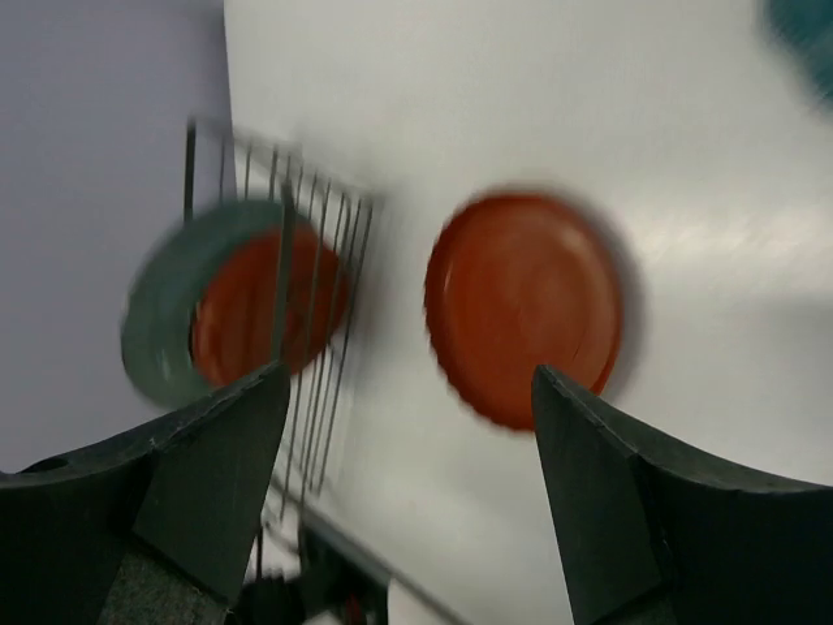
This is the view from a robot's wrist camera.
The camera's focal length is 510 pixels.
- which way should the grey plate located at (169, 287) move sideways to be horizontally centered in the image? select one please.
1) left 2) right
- 2
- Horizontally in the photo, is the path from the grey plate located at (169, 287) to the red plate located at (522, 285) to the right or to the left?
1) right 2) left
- 1
